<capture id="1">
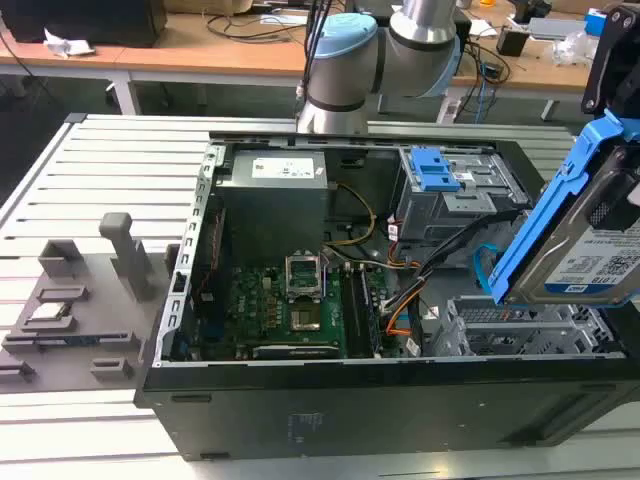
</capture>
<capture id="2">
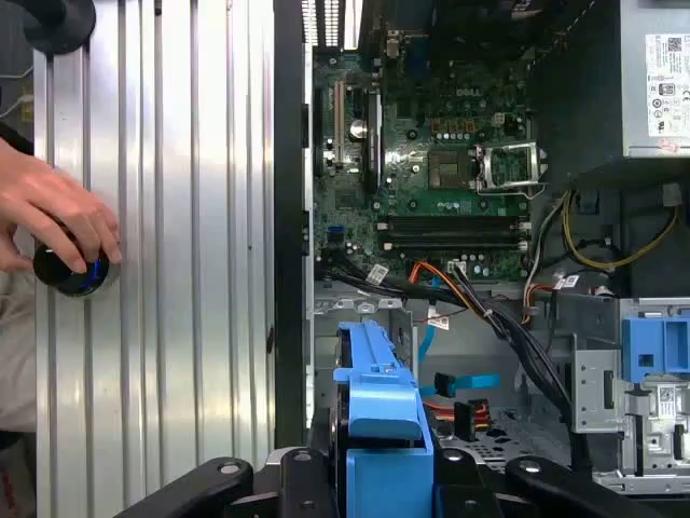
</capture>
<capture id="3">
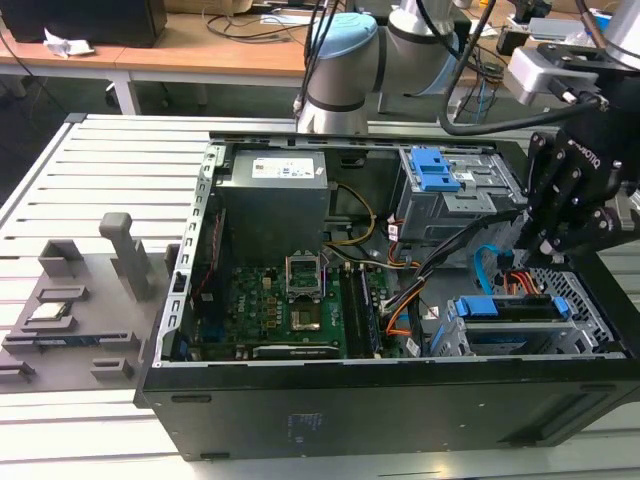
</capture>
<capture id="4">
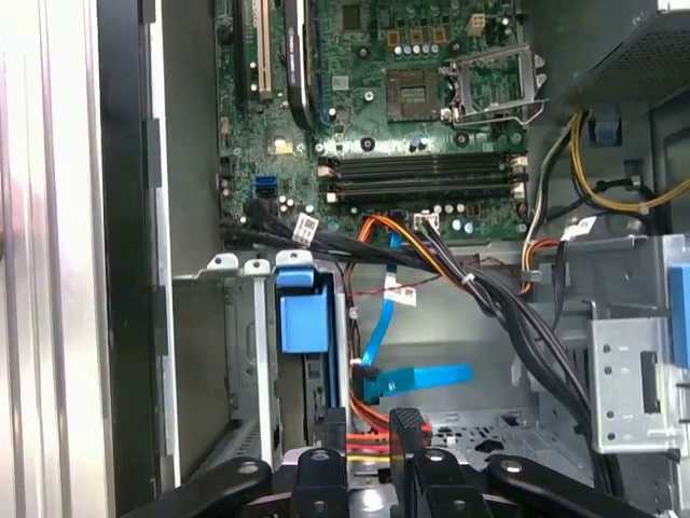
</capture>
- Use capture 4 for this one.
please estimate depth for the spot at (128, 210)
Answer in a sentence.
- The spot at (128, 210) appears at a camera distance of 188 mm.
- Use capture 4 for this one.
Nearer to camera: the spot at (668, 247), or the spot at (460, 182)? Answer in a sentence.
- Of the spot at (668, 247) and the spot at (460, 182), the shallower in depth is the spot at (668, 247).
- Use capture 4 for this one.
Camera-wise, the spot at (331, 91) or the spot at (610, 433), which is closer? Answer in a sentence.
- Comparing the spot at (331, 91) and the spot at (610, 433), the smaller distance from the camera belongs to the spot at (610, 433).
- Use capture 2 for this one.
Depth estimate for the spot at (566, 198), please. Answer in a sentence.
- The camera is separated from the spot at (566, 198) by 445 mm.
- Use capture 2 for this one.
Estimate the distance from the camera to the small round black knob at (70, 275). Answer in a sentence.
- From where the picture was taken, the small round black knob at (70, 275) is about 418 mm away.
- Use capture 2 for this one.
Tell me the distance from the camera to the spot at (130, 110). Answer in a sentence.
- From the look of it, the spot at (130, 110) is 469 mm from the camera.
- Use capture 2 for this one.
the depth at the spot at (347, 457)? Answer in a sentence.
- Looking through the camera, the spot at (347, 457) is about 105 mm away.
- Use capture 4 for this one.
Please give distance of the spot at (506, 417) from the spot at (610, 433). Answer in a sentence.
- The 3D distance between the spot at (506, 417) and the spot at (610, 433) comes to 164 mm.
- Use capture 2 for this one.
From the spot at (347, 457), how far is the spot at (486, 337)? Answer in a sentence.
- The actual distance between the spot at (347, 457) and the spot at (486, 337) is close to 401 mm.
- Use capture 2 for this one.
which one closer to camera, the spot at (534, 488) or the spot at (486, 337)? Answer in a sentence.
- Out of the spot at (534, 488) and the spot at (486, 337), closest to the camera is the spot at (534, 488).
